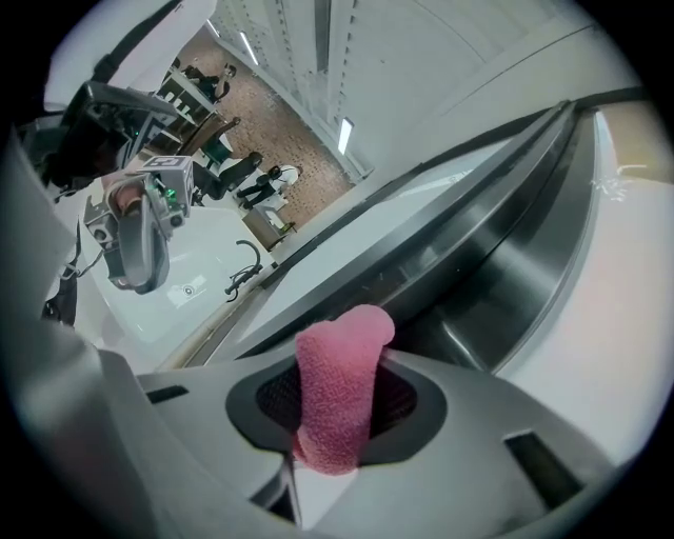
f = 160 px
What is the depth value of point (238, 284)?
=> Point (238, 284) has a depth from the camera of 849mm.
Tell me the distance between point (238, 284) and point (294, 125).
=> The distance from point (238, 284) to point (294, 125) is 3968mm.
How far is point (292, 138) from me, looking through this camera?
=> In camera coordinates, point (292, 138) has a depth of 3013mm.
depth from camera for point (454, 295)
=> The picture puts point (454, 295) at a depth of 122mm.
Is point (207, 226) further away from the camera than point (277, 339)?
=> Yes.
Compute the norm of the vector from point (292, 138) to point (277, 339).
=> Measured point to point, point (292, 138) and point (277, 339) are 4247mm apart.
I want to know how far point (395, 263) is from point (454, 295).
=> The direct distance between point (395, 263) and point (454, 295) works out to 64mm.
